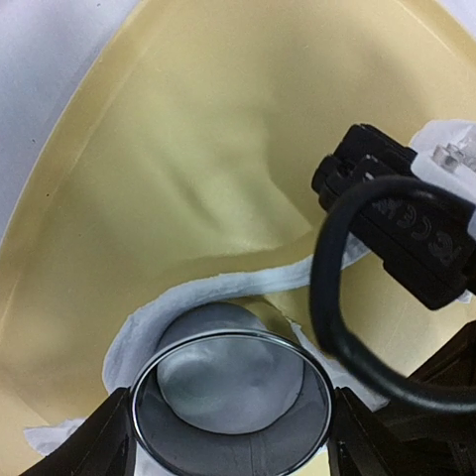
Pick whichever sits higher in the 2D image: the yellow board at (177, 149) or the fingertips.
In the 2D image, the yellow board at (177, 149) appears higher than the fingertips.
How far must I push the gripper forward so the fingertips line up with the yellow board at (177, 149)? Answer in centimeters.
Approx. 4.8 cm.
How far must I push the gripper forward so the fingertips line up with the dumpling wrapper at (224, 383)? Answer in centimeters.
Approx. 1.2 cm.
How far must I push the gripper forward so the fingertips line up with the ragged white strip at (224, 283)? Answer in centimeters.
Approx. 3.4 cm.
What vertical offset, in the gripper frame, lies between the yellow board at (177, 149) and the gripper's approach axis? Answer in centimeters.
6.5 cm up in the tool frame.
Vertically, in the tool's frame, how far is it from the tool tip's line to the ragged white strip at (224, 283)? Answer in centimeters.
Move 2.1 cm up.
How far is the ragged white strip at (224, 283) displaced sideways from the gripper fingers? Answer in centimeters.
Something like 0.5 cm to the left.
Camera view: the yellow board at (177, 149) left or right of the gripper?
Left, no doubt.
